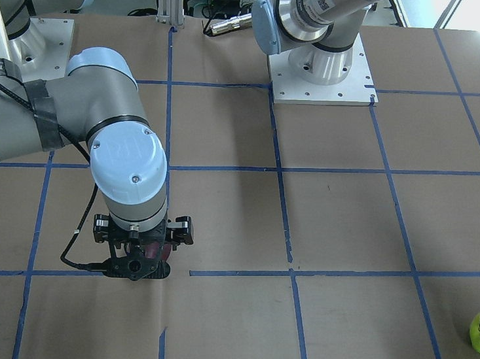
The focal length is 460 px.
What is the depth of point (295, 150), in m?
1.008
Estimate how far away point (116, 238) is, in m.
0.586
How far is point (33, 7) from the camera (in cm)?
95.0
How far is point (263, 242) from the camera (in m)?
0.897
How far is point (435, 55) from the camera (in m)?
1.190
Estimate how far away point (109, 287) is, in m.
0.834
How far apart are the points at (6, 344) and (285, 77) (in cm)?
82.8
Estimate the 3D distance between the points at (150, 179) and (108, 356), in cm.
43.3
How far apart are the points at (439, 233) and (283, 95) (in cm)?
45.6
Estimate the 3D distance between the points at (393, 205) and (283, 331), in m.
0.368
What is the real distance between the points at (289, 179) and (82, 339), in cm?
52.1
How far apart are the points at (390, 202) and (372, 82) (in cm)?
33.9
